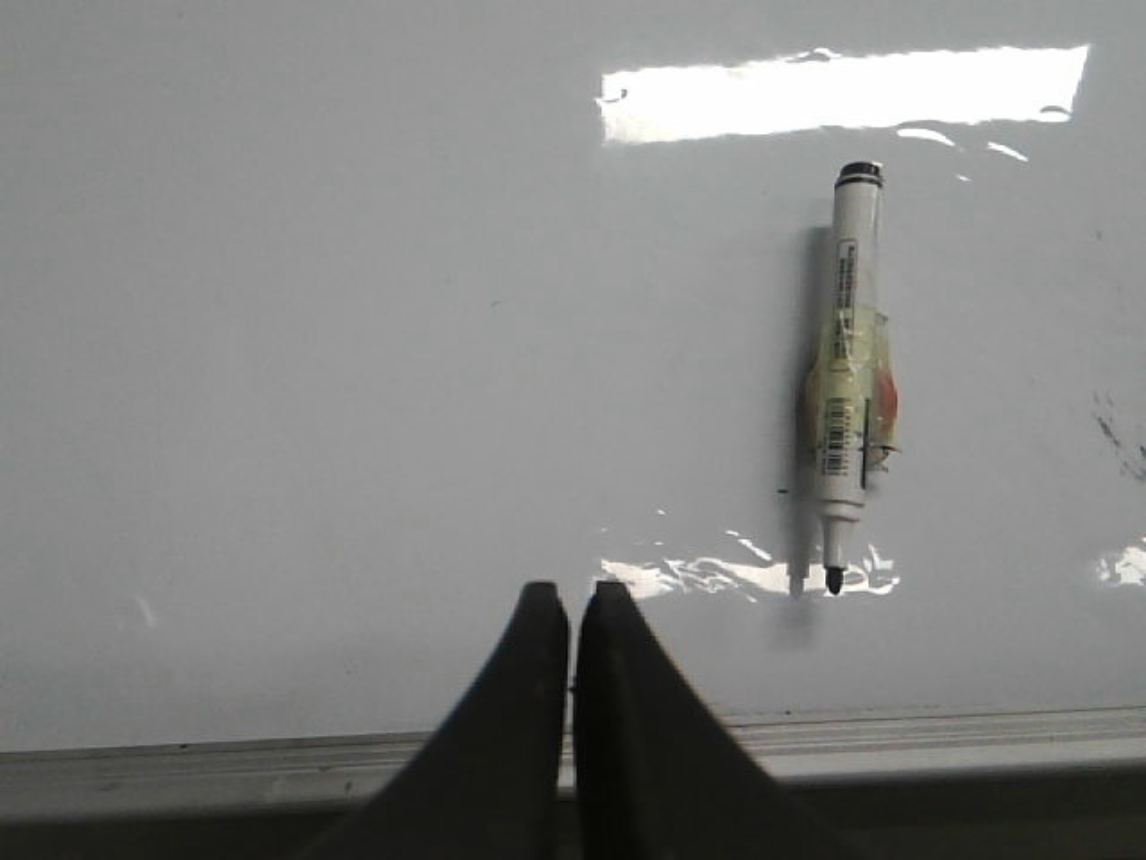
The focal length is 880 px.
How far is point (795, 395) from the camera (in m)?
0.293
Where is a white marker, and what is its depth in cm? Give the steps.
Position in the image: (849, 380)
Endpoints: (808, 380), (891, 374)
Apparent span = √((891 - 808)² + (380 - 374)²) = 83 px
Real span ≈ 2.6 cm
Depth = focal length × real span / apparent span = 880 × 2.6 / 83 = 27.6 cm
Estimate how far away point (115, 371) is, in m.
0.285
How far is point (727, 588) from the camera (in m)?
0.279
